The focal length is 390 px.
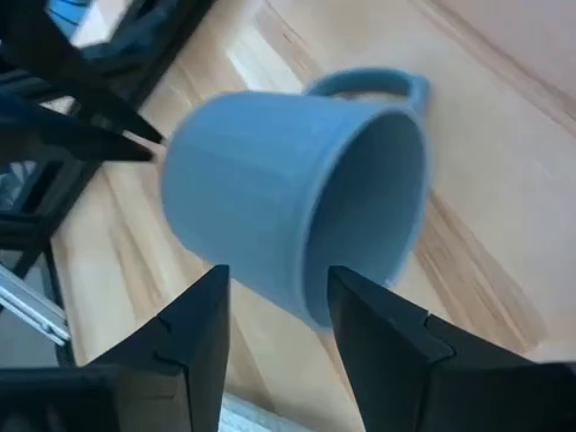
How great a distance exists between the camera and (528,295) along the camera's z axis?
0.152m

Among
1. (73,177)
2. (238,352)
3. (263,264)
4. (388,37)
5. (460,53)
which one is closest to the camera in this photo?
(263,264)

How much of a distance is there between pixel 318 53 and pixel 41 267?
0.354m

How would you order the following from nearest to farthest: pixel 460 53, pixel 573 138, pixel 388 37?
pixel 573 138 < pixel 460 53 < pixel 388 37

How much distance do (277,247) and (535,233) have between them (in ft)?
0.333

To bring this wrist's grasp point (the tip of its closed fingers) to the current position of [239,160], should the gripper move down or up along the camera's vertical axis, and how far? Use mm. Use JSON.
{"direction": "up", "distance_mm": 37}

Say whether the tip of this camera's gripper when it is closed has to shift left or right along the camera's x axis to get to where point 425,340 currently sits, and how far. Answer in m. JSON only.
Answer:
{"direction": "right", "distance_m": 0.023}

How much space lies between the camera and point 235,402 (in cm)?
20.4

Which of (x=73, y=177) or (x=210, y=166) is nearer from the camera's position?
(x=210, y=166)

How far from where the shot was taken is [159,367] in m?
0.054

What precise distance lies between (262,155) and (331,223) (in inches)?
2.39

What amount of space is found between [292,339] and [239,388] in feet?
0.156

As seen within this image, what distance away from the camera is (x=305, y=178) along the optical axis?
11.3 cm

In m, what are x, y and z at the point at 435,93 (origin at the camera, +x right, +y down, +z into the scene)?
(0.065, -0.055, 0.181)

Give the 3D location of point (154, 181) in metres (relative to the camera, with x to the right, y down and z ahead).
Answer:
(-0.104, -0.027, 0.295)

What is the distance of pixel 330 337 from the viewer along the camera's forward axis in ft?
0.636

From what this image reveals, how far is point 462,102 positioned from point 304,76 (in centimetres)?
8.8

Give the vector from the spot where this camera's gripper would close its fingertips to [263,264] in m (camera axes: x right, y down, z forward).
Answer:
(-0.008, -0.003, 0.014)

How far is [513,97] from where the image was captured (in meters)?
0.163

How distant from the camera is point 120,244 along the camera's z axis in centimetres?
31.0

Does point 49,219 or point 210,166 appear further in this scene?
point 49,219

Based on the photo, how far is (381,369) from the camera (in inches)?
3.08

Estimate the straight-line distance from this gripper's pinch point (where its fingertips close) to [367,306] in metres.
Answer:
0.031

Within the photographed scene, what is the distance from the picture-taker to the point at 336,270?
10.6 centimetres

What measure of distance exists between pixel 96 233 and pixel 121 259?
51 mm

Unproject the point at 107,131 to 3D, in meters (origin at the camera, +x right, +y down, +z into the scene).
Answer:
(-0.075, -0.035, 0.156)

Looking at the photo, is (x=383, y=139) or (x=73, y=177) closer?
(x=383, y=139)
